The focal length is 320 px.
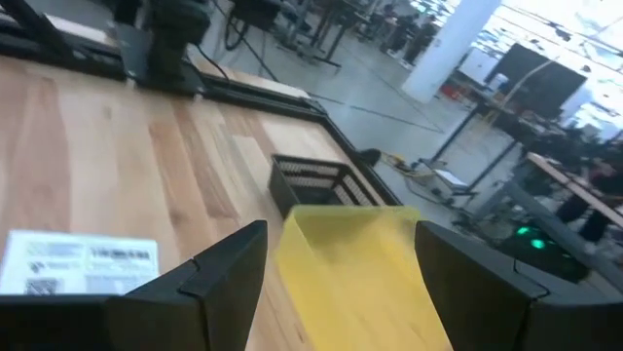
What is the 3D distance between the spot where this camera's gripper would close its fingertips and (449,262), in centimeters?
3.6

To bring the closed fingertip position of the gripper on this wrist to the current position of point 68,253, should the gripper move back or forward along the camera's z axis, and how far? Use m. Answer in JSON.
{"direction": "forward", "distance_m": 0.086}

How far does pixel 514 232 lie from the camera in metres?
2.445

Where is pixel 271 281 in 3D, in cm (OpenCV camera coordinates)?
(-4.6, 11.3, 34.4)

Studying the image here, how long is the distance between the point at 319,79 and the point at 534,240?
111.82 inches

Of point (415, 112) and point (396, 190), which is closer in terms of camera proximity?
point (396, 190)

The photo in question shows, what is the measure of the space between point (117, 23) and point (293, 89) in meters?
0.402

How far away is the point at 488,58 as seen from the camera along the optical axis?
380.0cm

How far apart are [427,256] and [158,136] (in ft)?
1.403

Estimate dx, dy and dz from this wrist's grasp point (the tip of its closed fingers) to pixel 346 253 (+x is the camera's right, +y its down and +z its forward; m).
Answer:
(0.035, 0.087, 0.332)

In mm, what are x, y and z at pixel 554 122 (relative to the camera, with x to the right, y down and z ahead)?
(1958, -441, 2541)

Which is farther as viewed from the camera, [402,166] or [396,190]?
[402,166]

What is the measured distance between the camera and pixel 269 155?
54.1 cm

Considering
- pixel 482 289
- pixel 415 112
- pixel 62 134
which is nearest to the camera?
pixel 482 289

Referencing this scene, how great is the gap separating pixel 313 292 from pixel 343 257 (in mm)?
126

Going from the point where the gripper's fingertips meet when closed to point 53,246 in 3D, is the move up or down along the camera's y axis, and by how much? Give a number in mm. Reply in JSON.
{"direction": "down", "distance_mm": 24}

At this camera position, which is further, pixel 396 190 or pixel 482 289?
pixel 396 190

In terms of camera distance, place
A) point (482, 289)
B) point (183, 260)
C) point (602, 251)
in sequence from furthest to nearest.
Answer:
point (602, 251) → point (183, 260) → point (482, 289)

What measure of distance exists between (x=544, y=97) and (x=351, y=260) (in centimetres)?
276.8

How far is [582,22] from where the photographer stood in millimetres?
2999

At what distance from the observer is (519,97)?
8.207 feet

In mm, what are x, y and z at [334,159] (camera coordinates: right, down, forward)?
(44, -36, 652)

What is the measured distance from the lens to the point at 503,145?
2.897m

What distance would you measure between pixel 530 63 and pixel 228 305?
310.2cm

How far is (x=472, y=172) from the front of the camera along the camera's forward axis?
310.8 centimetres

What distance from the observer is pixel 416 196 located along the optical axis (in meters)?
2.838

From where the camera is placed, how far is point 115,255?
0.698 ft
